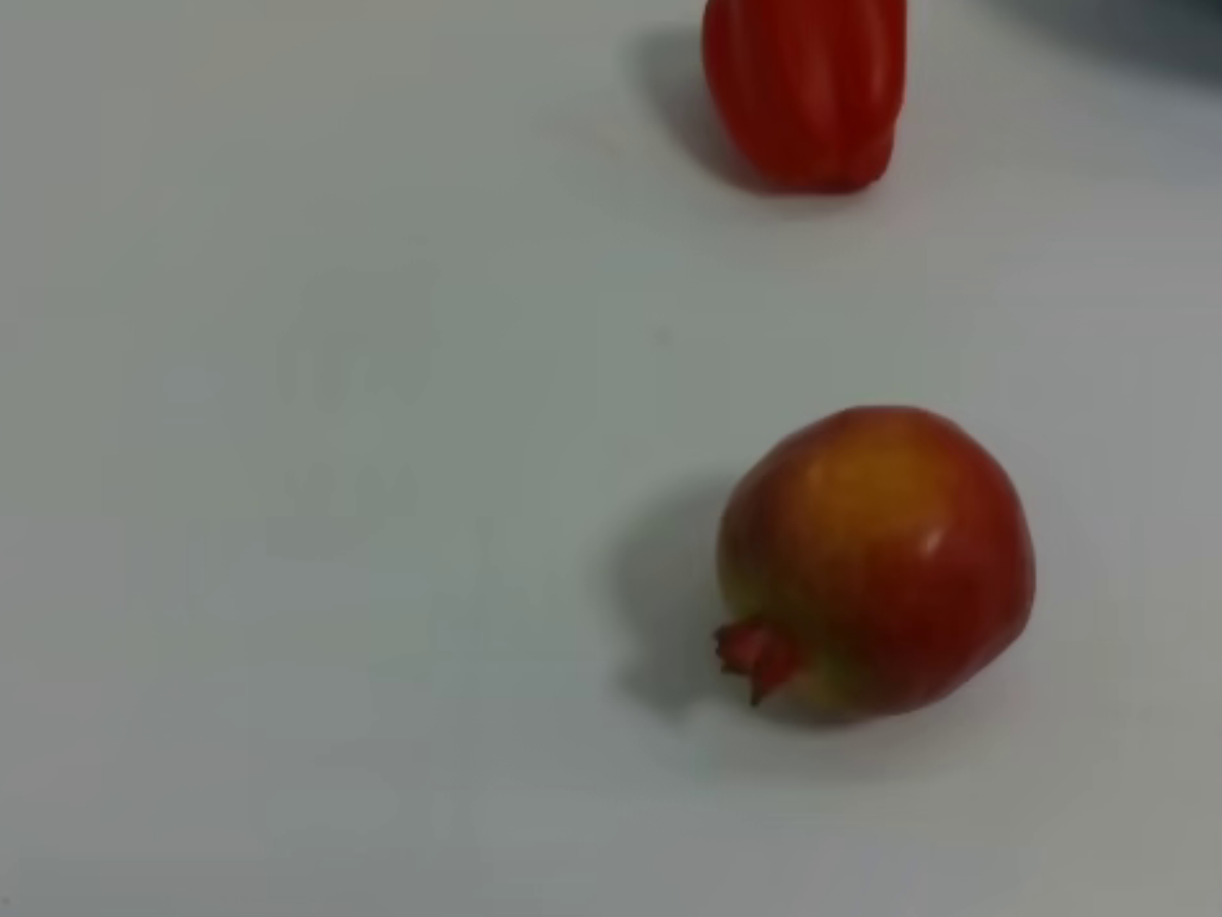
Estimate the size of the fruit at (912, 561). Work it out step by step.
Real size ≈ 7.6 cm
Endpoints: (719, 561), (1032, 561)
Size in the image = 1032 - 719 = 313 px
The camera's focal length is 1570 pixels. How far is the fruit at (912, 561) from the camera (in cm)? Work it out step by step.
Distance from the camera = focal length × real size / size in the image = 1570 × 7.6 / 313 = 38.1 cm
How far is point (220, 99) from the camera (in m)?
0.574
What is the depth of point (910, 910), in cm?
38.2
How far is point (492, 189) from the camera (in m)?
0.543
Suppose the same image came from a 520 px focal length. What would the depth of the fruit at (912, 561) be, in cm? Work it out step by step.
Distance from the camera = focal length × real size / size in the image = 520 × 7.6 / 313 = 12.6 cm
